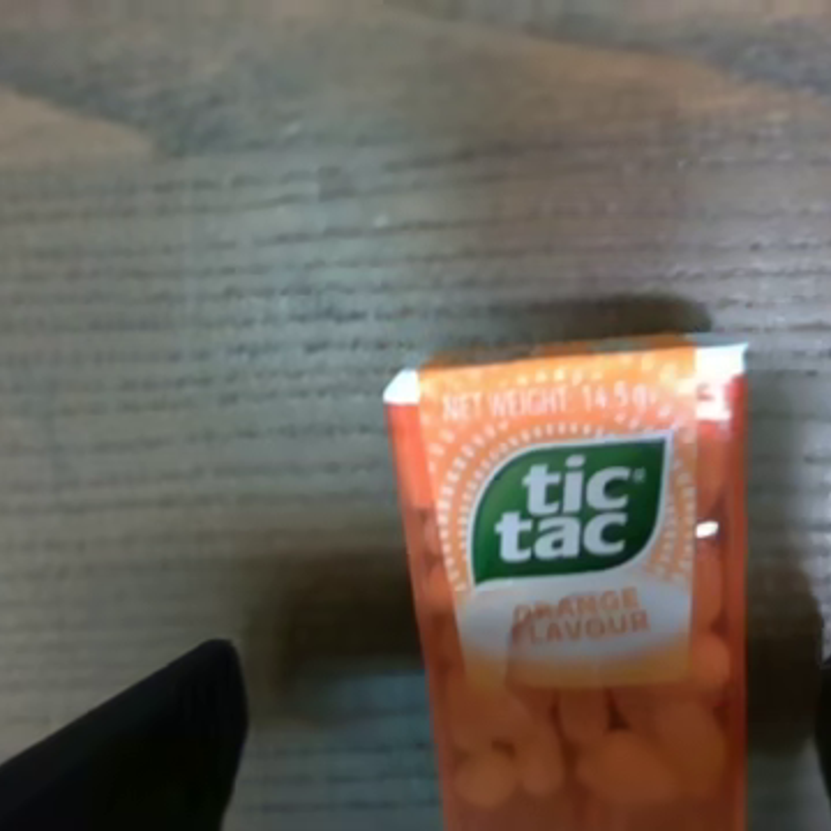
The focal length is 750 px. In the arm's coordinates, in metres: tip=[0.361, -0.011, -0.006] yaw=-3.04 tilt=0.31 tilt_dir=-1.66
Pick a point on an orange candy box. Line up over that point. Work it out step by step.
Orange candy box: at (580, 578)
Going straight down, the gripper lands at: (516, 694)
Error right in the picture ≈ 0.006 m
Error up in the picture ≈ 0.021 m
Picture right, in the arm's axes = (cos(yaw), sin(yaw)) = (cos(-3.04), sin(-3.04)) = (-0.995, -0.101)
Picture up, in the arm's axes = (-sin(yaw), cos(yaw)) = (0.101, -0.995)
Move = error right × picture right + error up × picture up = 0.006 × (-0.995, -0.101) + 0.021 × (0.101, -0.995) = (-0.004, -0.022) m
Target = tip + move = (0.361, -0.011) + (-0.004, -0.022) = (0.357, -0.033) m
Distance to move = √((-0.004)² + (-0.022)²) = 0.022 m
Lined up already (within 0.02 m)? 0.022 ≥ 0.02, so no
